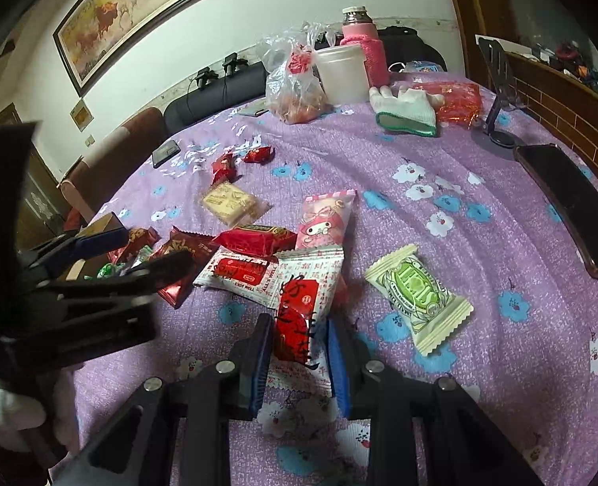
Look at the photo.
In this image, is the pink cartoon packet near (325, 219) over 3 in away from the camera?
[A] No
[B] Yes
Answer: B
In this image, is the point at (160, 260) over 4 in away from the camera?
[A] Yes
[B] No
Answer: A
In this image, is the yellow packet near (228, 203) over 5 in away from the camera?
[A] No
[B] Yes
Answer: B
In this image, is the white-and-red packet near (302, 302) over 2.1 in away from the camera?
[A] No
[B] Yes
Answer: B
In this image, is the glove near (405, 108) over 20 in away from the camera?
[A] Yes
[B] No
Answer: B
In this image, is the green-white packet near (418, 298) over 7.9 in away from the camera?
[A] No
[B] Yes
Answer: A
